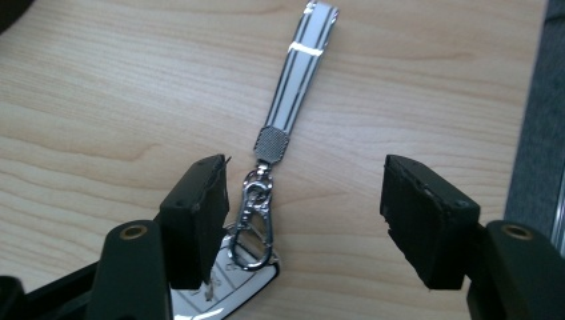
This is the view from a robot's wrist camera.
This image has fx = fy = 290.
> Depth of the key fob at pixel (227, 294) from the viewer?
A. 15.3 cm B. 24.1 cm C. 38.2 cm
A
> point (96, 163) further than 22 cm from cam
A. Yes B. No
B
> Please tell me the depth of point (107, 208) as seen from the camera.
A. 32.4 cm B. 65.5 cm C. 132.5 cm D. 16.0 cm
D
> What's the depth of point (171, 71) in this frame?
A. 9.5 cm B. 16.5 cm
B
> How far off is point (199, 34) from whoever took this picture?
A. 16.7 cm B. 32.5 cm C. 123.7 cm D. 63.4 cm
A
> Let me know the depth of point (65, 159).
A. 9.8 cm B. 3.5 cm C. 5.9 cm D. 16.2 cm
D
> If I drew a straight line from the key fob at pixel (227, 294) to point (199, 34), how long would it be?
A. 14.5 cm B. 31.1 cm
A
